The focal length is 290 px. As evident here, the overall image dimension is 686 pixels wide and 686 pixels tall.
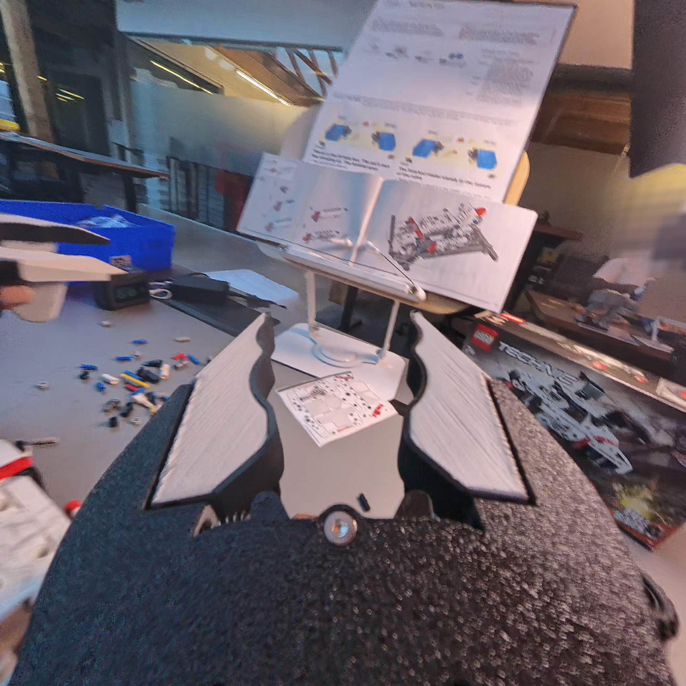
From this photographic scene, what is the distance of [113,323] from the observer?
445mm

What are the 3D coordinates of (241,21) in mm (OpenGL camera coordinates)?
(-1275, 4045, -3623)

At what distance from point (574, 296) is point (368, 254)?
12.102 ft

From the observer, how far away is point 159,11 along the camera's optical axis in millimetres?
4020

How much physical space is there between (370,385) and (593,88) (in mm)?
4312

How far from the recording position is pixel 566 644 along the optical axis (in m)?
0.040

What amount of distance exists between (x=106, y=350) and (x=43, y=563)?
1.104ft

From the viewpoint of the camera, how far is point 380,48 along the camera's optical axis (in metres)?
0.423

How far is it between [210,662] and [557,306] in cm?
211.1

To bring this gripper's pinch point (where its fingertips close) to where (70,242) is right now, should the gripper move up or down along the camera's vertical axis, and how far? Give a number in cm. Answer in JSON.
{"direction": "up", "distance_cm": 8.2}

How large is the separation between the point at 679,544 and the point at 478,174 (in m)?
0.470

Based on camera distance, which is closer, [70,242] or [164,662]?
[164,662]

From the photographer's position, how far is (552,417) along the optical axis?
341mm

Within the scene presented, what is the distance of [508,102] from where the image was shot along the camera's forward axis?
36.9 centimetres

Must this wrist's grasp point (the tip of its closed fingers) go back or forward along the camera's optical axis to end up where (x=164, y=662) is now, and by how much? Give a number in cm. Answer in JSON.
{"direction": "back", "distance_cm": 11.5}

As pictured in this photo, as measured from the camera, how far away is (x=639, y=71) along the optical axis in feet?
0.991

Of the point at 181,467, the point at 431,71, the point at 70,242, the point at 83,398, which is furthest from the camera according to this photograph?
the point at 431,71

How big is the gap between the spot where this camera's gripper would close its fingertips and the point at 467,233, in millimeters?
283

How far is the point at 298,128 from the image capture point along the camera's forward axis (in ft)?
1.414

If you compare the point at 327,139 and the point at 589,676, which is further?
the point at 327,139

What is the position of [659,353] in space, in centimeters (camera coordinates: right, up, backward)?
(134.9, -4.6, -122.7)

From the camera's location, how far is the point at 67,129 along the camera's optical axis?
15.325ft

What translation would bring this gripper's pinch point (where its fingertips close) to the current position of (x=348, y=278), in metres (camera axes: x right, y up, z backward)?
(0.008, 0.074, -0.244)

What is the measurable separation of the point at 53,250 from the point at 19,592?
11.37 inches

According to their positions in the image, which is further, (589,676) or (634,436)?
(634,436)

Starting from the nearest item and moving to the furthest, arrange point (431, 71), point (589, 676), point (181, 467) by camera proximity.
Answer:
point (589, 676), point (181, 467), point (431, 71)

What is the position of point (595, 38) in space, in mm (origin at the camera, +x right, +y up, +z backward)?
(2144, 2584, -2441)
